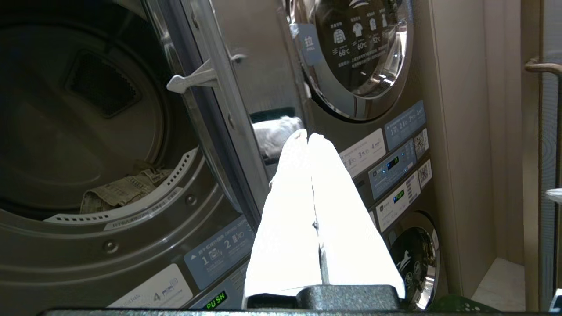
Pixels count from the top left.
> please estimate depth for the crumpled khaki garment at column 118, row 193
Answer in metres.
0.535 metres
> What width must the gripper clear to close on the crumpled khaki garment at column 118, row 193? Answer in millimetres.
51 millimetres
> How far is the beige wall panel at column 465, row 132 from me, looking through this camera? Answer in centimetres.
126.8 centimetres
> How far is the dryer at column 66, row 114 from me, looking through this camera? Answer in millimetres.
482 millimetres
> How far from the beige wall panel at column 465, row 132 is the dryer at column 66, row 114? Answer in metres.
1.419 metres
